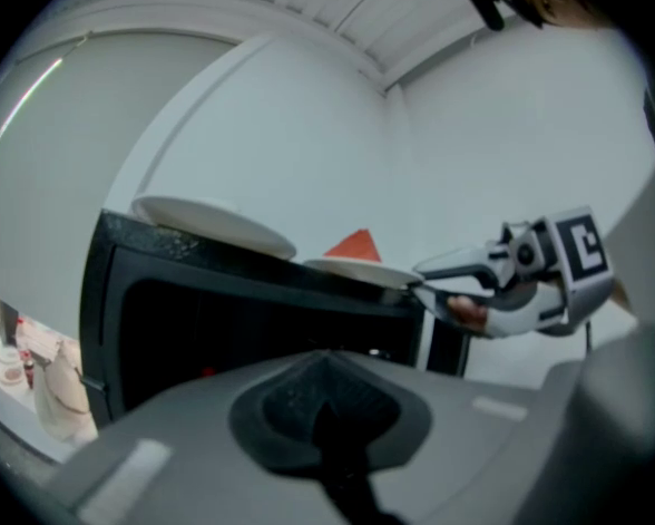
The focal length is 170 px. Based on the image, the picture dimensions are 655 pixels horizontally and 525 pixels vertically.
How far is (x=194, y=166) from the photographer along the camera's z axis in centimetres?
38.4

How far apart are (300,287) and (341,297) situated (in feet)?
0.16

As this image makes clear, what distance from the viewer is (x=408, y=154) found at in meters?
0.78

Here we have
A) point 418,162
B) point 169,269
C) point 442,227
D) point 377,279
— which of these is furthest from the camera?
point 418,162

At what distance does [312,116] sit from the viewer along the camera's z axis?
630mm

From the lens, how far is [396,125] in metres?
0.89

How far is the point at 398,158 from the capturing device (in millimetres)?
827

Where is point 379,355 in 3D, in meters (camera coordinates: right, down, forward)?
(0.084, 0.149, 0.243)

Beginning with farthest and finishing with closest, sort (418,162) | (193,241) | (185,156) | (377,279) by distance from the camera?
(418,162) > (185,156) > (377,279) > (193,241)

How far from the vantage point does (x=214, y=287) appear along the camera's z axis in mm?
105

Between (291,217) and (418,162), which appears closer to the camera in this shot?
(291,217)

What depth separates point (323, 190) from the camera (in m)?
0.62

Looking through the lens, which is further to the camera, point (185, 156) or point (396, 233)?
point (396, 233)

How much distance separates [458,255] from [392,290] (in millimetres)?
103

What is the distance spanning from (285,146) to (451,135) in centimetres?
77.2

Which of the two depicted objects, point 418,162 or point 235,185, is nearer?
point 235,185

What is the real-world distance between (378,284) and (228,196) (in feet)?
1.57

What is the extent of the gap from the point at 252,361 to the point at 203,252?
39.4 centimetres

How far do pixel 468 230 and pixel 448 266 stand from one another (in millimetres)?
541

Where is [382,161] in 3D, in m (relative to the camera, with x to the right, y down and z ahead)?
(0.314, -0.579, 0.855)

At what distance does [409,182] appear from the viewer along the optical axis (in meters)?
0.74

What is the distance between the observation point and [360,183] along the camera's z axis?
73.1 cm

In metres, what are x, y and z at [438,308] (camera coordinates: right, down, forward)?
(0.108, 0.044, 0.143)
